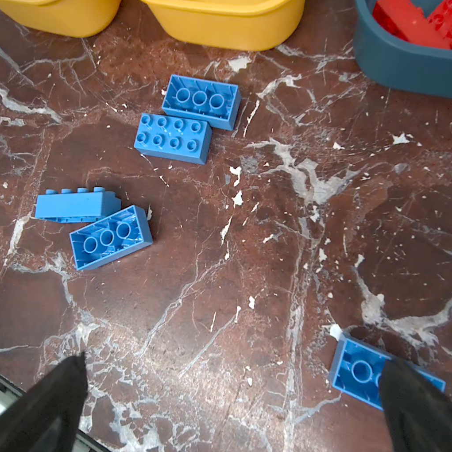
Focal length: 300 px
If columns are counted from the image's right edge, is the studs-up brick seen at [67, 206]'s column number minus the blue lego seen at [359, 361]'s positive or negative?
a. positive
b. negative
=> a
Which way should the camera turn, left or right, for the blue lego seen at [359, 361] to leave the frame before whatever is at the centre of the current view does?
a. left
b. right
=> a
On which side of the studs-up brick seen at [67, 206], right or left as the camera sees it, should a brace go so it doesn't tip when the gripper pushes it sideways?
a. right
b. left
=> b
